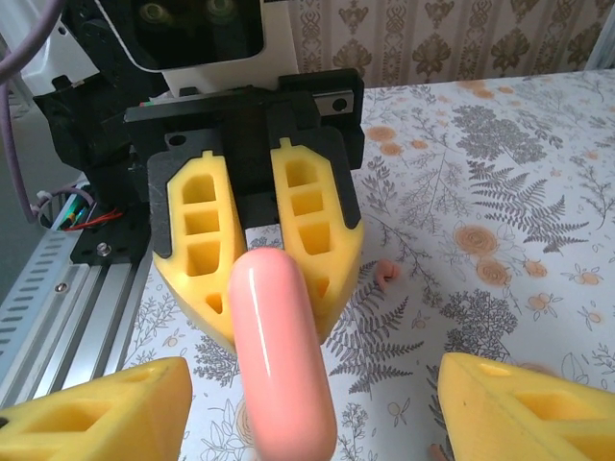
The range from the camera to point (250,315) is 9 cm.
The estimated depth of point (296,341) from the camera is 9 cm.
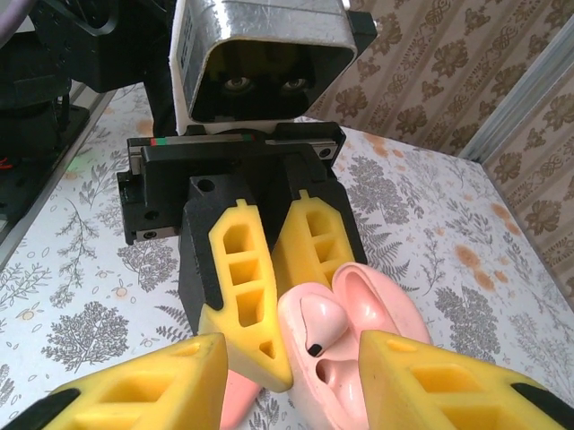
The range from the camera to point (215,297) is 11 cm.
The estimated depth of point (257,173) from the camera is 15 cm.
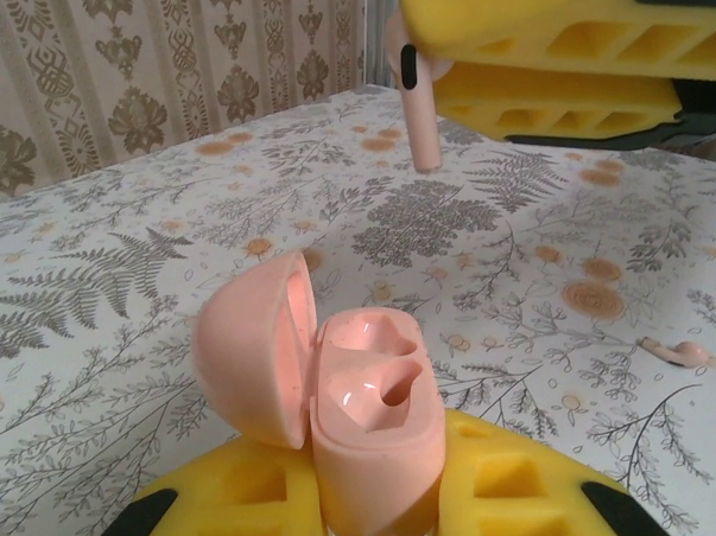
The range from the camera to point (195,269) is 33 cm.
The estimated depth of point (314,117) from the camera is 60 cm.
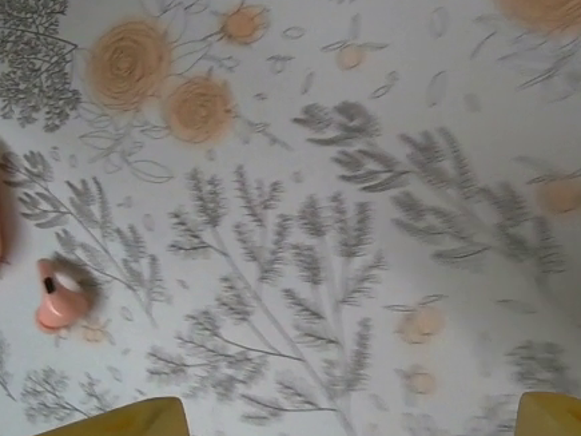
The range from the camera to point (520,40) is 17 cm.
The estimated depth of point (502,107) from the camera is 17 cm.
